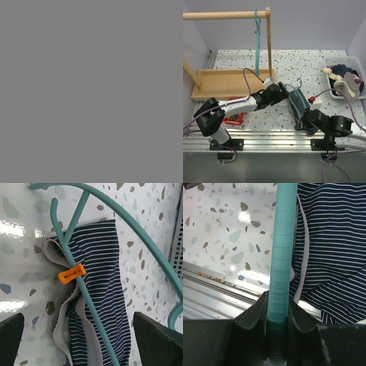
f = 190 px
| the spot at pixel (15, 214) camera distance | 19.8 cm. |
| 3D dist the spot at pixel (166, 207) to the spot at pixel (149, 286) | 17.3 cm. |
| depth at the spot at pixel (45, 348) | 24.4 cm. |
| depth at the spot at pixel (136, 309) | 38.1 cm. |
